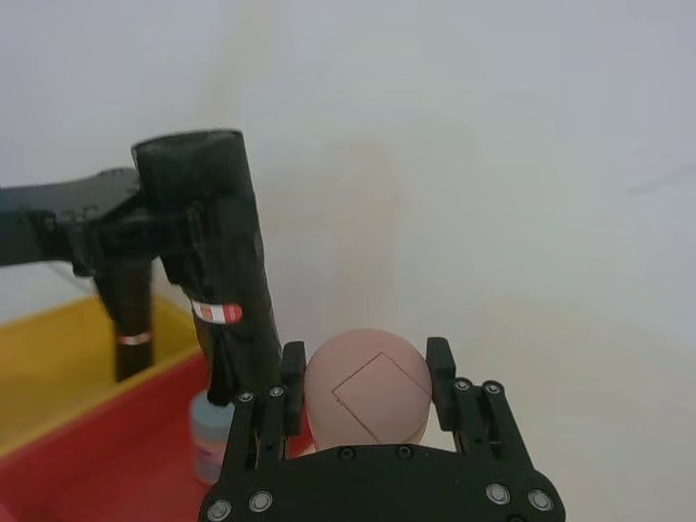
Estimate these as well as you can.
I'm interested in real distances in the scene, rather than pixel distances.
Q: dist the spot at pixel (374, 300) to the spot at pixel (624, 319)?
A: around 19.1 cm
Q: Please verify whether the lens is less than 90 cm from the spot at pixel (76, 368). Reply YES or NO.
A: YES
Q: how far apart the spot at pixel (187, 98) and the spot at pixel (109, 411)
A: around 31.4 cm
